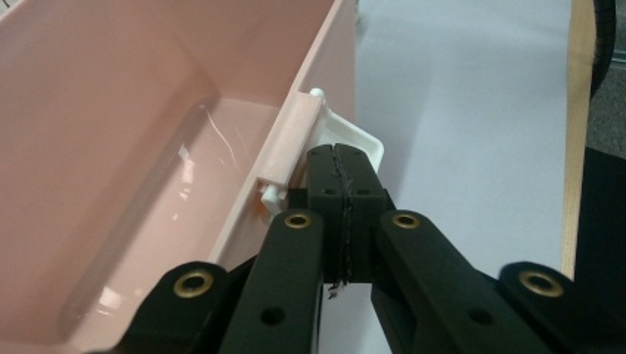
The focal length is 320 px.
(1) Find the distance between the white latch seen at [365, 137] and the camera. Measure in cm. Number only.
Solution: 10.6
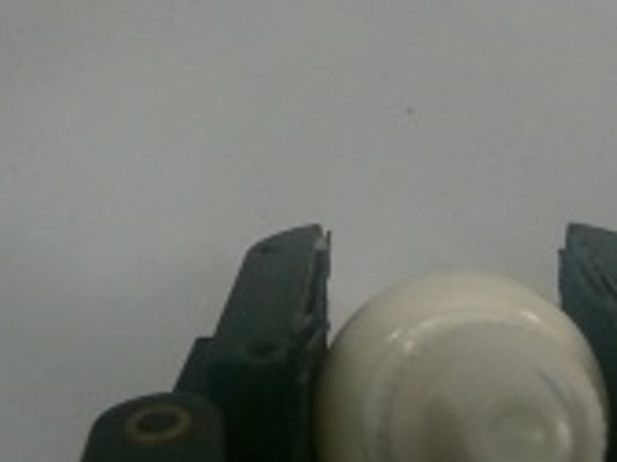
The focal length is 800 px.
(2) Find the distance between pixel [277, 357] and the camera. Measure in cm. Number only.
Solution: 7.5
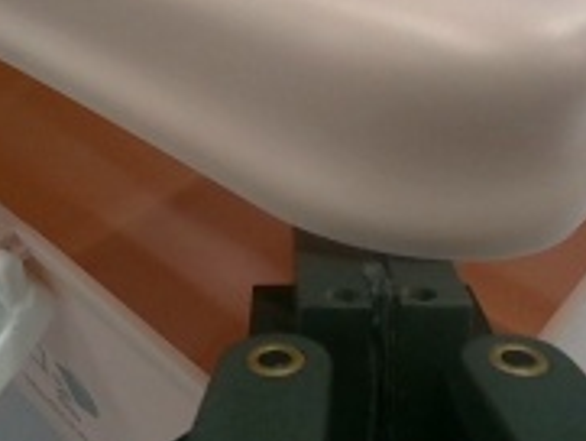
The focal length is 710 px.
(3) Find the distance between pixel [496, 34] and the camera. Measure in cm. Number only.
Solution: 6.9
